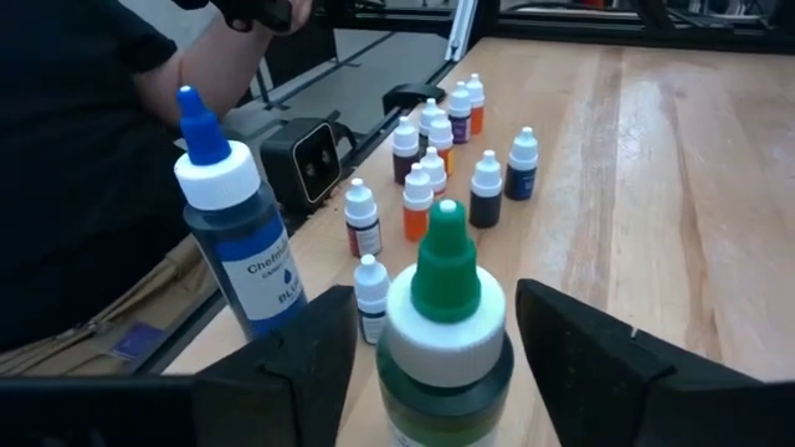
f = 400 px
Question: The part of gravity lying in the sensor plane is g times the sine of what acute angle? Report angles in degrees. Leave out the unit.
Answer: 51

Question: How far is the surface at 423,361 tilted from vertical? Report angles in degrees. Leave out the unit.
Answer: 9

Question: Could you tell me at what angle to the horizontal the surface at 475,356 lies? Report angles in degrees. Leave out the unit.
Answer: 81

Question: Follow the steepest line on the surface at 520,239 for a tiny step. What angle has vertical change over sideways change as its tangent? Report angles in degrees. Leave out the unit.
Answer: 0

